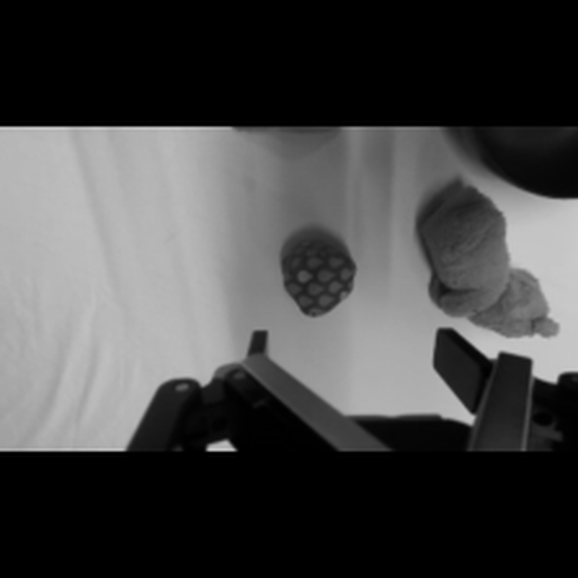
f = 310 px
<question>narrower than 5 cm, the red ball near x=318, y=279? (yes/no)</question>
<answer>no</answer>
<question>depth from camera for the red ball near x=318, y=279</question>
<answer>27.8 cm</answer>
